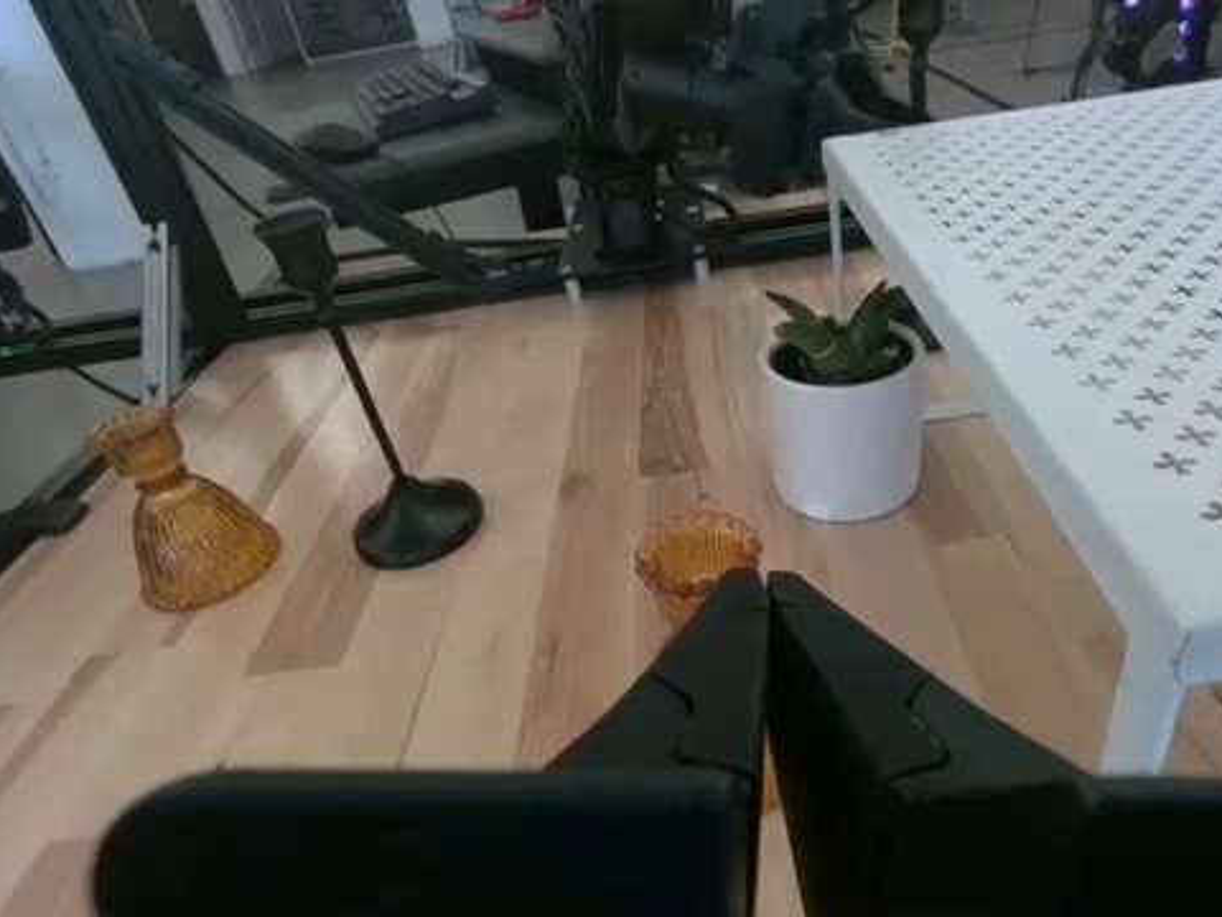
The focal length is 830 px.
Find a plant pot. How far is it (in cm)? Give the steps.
Pixel: (846, 429)
Edges: (771, 433), (923, 419)
Apparent size = sqrt((923 - 771)**2 + (433 - 419)**2) = 153 px
Real size ~ 6.9 cm
Depth = focal length * real size / apparent size = 830 * 6.9 / 153 = 37.4 cm
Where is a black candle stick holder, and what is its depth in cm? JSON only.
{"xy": [416, 526], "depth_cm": 41.6}
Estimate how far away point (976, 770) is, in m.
0.06
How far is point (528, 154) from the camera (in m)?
0.95
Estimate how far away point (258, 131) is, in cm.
61.8
